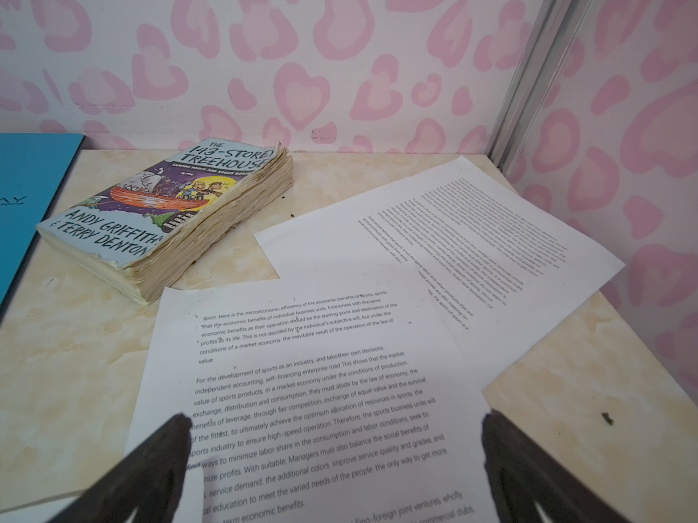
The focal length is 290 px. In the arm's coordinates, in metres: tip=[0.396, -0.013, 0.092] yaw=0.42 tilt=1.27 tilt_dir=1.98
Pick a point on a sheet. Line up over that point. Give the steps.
Sheet: at (312, 373)
Going straight down, the gripper lands at: (327, 489)
Offset right in the picture ≈ -0.010 m
Offset up in the picture ≈ 0.058 m
Picture right, in the arm's axes = (cos(yaw), sin(yaw)) = (cos(0.42), sin(0.42)) = (0.913, 0.408)
Picture up, in the arm's axes = (-sin(yaw), cos(yaw)) = (-0.408, 0.913)
Move = offset right · picture right + offset up · picture up = -0.010 · (0.913, 0.408) + 0.058 · (-0.408, 0.913) = (-0.033, 0.049) m
Goal = tip + move = (0.396, -0.013) + (-0.033, 0.049) = (0.363, 0.036) m
Length of the move = √((-0.033)² + 0.049²) = 0.059 m
Lined up before the move (within 0.02 m)? 0.059 ≥ 0.02, so no
